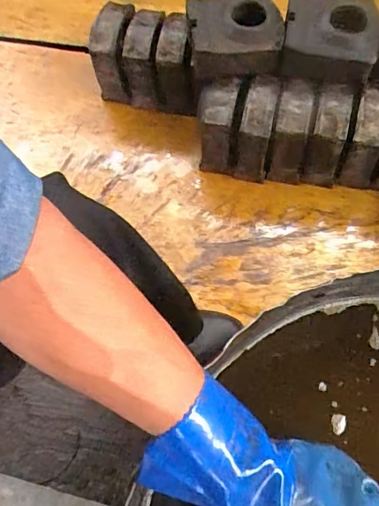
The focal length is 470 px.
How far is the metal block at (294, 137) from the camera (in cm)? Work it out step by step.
Edge pixels: (302, 79), (282, 182)
True span ≈ 22.5 cm
Span in the image = √((302 − 282)² + (182 − 79)²) = 105 px
Depth = focal length × true span / span in the image = 470 × 22.5 / 105 = 100.7 cm
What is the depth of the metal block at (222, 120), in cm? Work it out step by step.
Edge pixels: (222, 78), (209, 171)
True span ≈ 20.4 cm
Span in the image = √((222 − 209)² + (171 − 78)²) = 94 px
Depth = focal length × true span / span in the image = 470 × 20.4 / 94 = 102.0 cm
